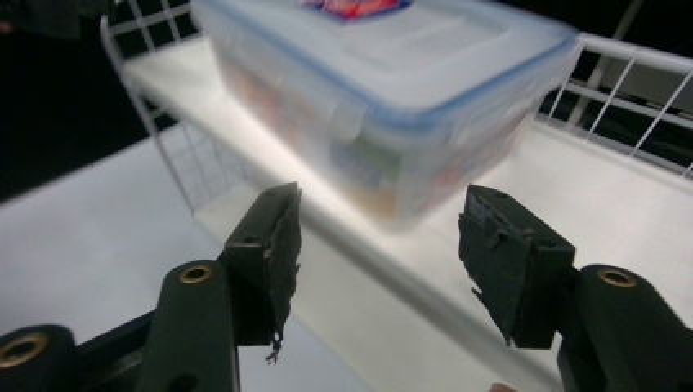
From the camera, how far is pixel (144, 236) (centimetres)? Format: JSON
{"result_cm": 42.1}
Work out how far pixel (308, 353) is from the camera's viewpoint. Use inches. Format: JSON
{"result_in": 12.7}
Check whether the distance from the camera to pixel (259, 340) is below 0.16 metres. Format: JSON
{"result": true}
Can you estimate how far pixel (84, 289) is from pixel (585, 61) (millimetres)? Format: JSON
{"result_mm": 1789}
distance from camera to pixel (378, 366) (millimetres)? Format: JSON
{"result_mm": 301}
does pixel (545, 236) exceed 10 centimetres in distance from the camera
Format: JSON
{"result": false}
